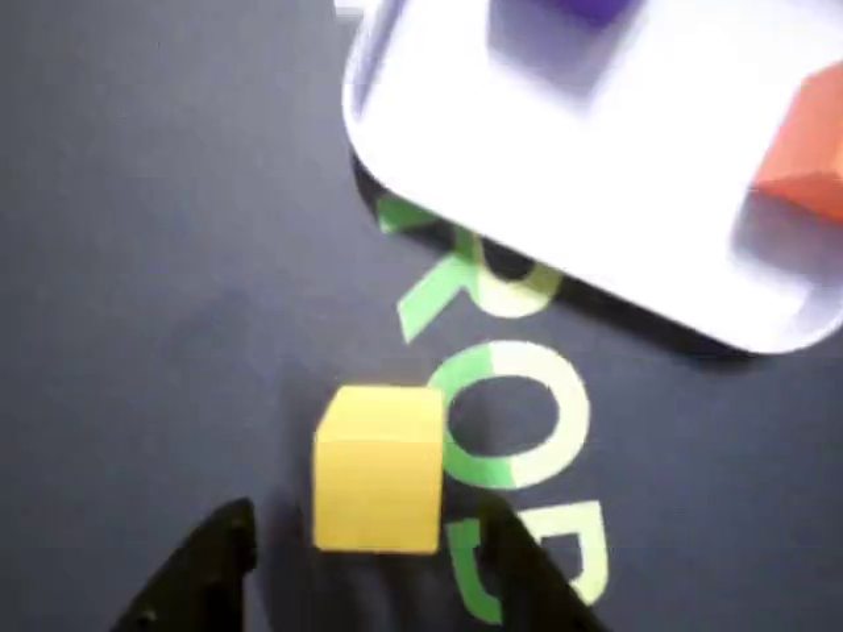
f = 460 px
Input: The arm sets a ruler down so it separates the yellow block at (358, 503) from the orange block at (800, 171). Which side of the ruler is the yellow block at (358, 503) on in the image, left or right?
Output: left
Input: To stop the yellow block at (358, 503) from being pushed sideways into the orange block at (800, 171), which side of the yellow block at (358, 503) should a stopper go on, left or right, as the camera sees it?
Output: right
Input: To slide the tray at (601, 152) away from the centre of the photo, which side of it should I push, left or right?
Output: left
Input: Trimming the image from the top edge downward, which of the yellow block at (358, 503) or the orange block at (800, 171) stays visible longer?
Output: the yellow block
